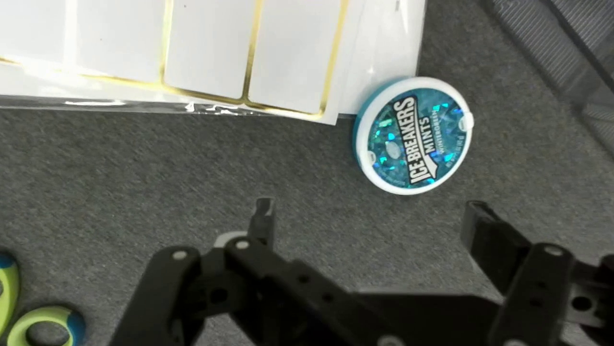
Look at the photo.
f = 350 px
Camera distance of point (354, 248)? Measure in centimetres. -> Roughly 26.9 cm.
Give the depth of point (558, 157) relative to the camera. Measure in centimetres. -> Roughly 27.2 cm.
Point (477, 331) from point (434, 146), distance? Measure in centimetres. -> Roughly 16.5 cm.
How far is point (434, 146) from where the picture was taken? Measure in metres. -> Roughly 0.231 m.
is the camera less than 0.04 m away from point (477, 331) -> No.
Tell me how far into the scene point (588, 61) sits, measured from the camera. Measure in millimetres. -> Roughly 252 mm.
